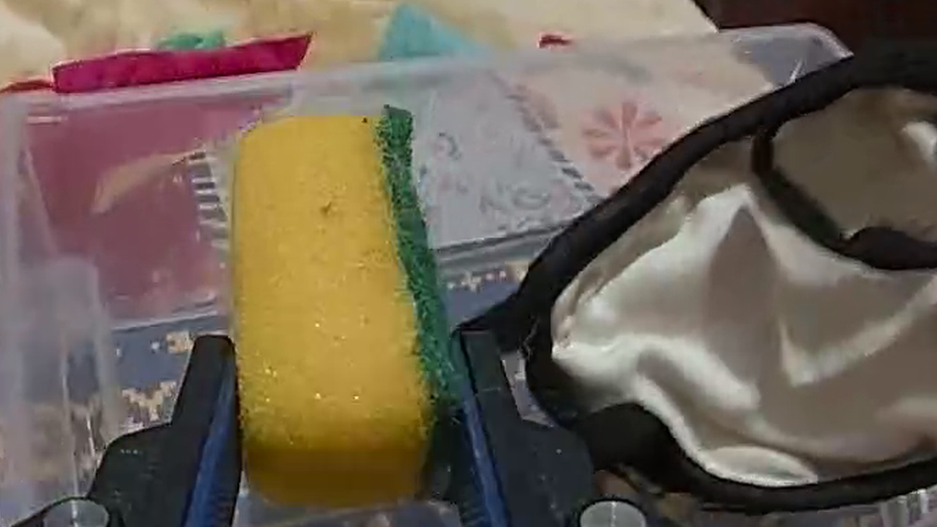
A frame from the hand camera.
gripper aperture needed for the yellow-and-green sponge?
1.1 in

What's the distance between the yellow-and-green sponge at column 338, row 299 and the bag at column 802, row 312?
3.8 in

